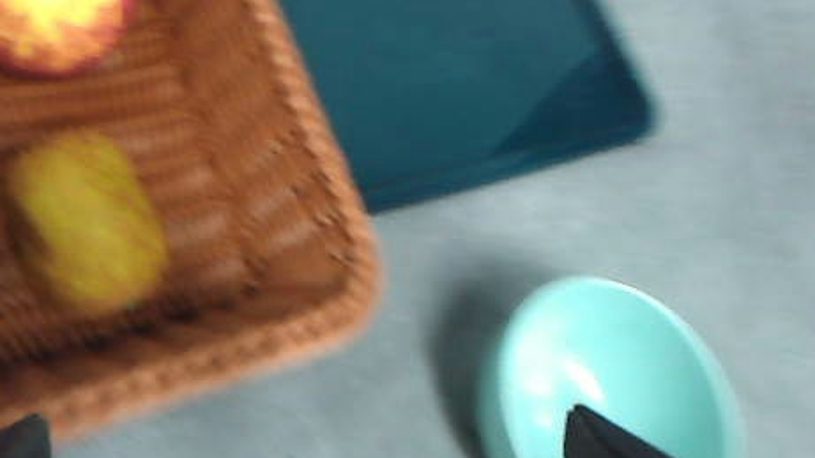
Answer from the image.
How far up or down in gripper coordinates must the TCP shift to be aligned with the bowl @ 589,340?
Down by 11.9 centimetres.
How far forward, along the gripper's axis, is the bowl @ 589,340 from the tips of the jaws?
25.8 centimetres.
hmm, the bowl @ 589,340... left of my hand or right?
Right.
